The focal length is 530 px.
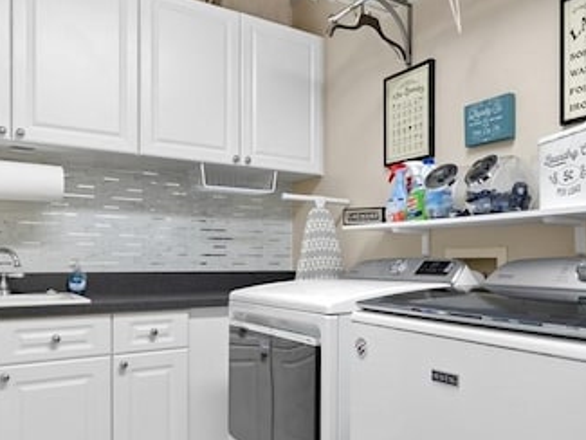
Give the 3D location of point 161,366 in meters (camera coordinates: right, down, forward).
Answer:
(-0.54, 0.61, 2.21)

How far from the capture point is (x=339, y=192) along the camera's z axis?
2.76 metres

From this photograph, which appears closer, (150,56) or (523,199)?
(523,199)

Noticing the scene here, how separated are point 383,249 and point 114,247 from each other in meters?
1.32

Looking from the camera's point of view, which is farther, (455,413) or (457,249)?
(457,249)

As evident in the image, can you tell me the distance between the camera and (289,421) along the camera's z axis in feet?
5.22

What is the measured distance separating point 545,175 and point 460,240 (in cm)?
60

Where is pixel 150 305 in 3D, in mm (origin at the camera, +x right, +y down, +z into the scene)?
(-567, 352, 2182)

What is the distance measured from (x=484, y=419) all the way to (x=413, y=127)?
58.8 inches

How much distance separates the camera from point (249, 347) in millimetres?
1832

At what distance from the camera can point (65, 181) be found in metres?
2.63

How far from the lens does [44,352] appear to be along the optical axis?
2008mm

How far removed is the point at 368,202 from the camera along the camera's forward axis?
253 cm

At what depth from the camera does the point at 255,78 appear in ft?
8.96

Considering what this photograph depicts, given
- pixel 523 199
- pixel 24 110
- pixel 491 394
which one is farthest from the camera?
pixel 24 110

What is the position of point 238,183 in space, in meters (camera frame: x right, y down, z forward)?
(-0.28, -0.19, 2.97)

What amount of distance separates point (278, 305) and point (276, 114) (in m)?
1.37

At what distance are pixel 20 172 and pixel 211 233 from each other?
981 mm

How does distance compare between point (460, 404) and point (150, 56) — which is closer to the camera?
point (460, 404)

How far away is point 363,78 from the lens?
8.57 feet

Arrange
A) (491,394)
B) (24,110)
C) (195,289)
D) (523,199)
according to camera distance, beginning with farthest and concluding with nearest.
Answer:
(195,289) → (24,110) → (523,199) → (491,394)

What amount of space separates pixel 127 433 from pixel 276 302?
0.96 metres

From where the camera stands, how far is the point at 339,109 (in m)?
2.79
